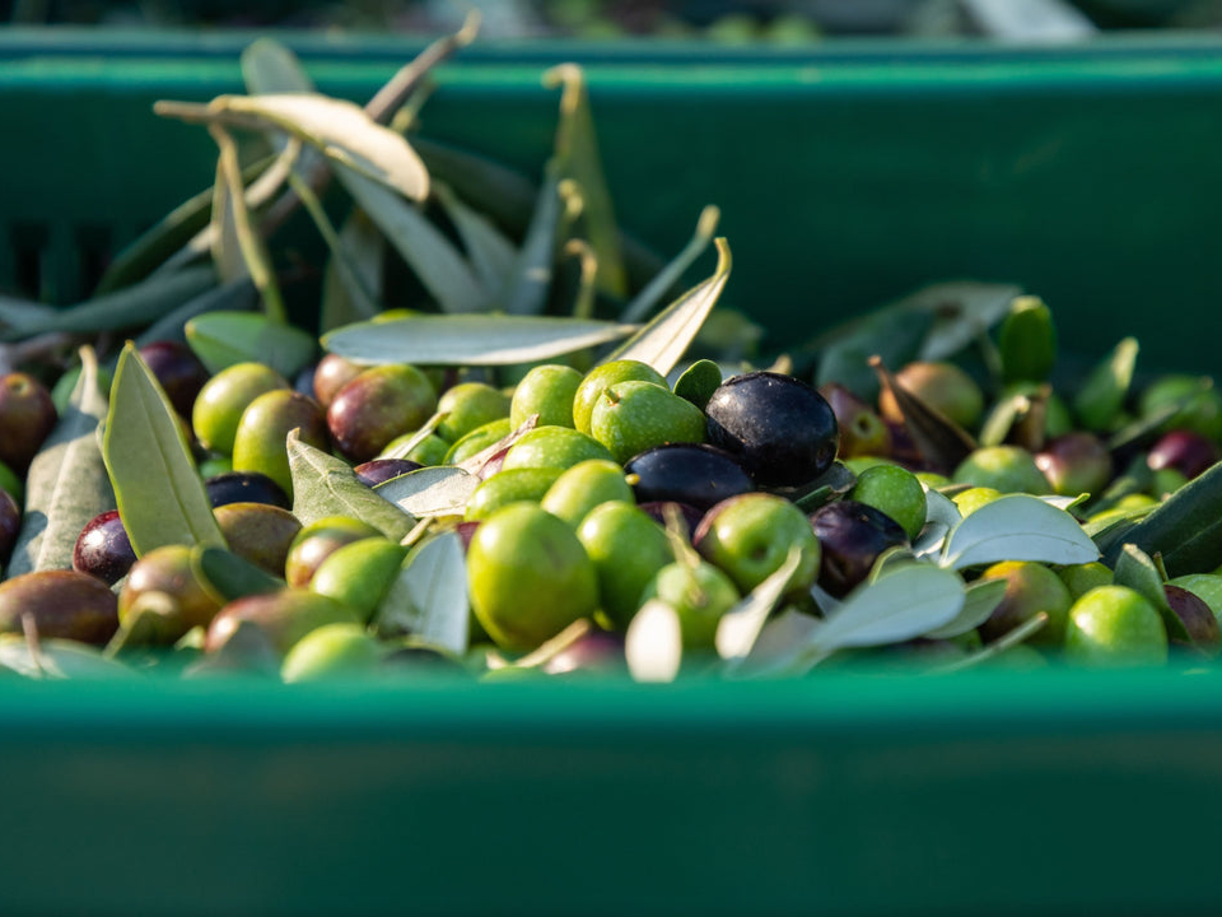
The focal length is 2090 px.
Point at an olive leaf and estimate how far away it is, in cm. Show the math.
Location: (467, 340)
Edges: (325, 343), (629, 331)
Apparent size = √((629 - 325)² + (343 - 331)²) = 304 px
Actual size ≈ 5.6 cm
Distance from the camera = focal length × actual size / apparent size = 2090 × 5.6 / 304 = 38.5 cm
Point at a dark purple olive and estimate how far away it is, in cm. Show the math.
Location: (688, 474)
Edges: (625, 470), (752, 482)
Apparent size = √((752 - 625)² + (482 - 470)²) = 128 px
Actual size ≈ 1.8 cm
Distance from the camera = focal length × actual size / apparent size = 2090 × 1.8 / 128 = 29.4 cm
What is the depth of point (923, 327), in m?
0.439
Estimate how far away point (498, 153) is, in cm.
45.7
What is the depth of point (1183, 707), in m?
0.231
